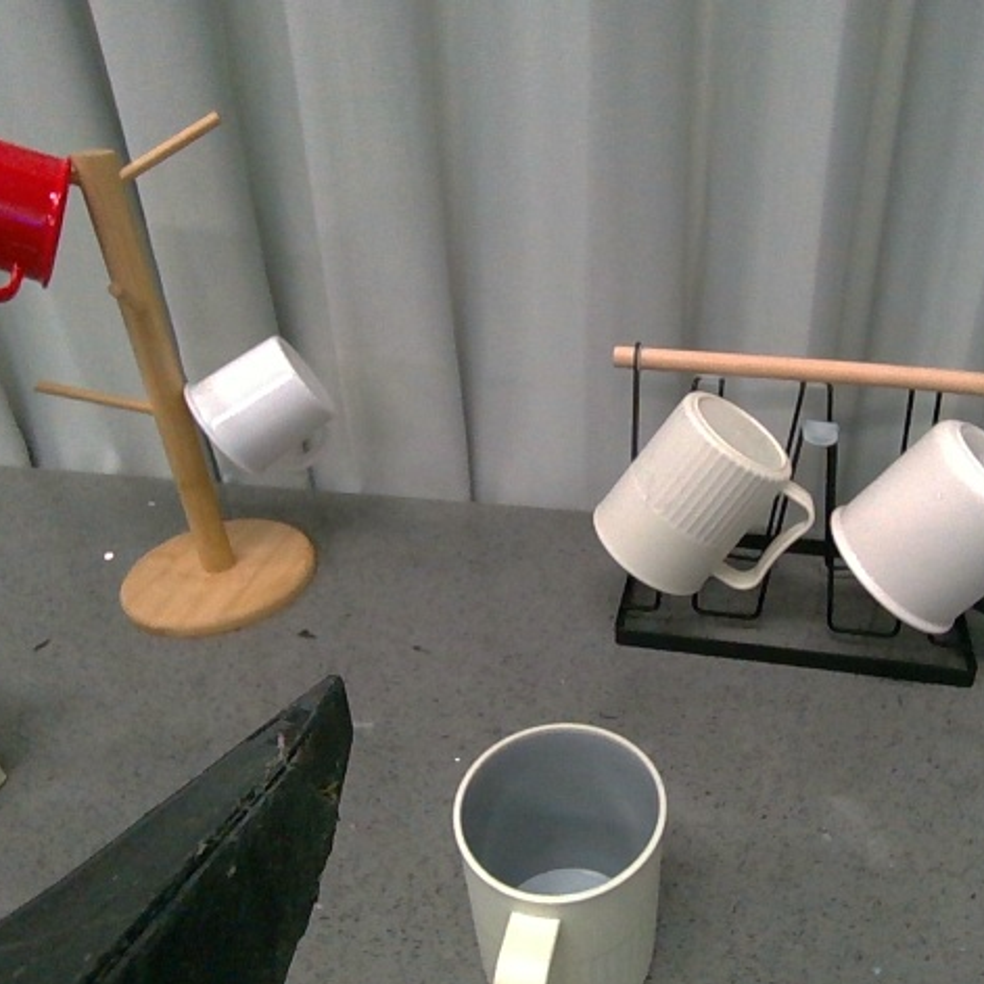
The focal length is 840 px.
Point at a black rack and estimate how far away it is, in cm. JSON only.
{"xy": [807, 617], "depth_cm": 56.3}
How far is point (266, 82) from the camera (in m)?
0.562
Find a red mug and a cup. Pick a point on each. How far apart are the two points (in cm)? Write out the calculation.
Red mug: at (1, 189), depth: about 41.3 cm
Cup: at (560, 805), depth: about 37.8 cm
Offset across the image: about 40.9 cm
Depth offset = 41.3 - 37.8 = 3.5 cm
Total distance = sqrt(offset across the image^2 + depth offset^2) = sqrt(40.9^2 + 3.5^2) = 41.0 cm
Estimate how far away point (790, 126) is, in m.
0.523
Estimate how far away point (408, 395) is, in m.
0.654
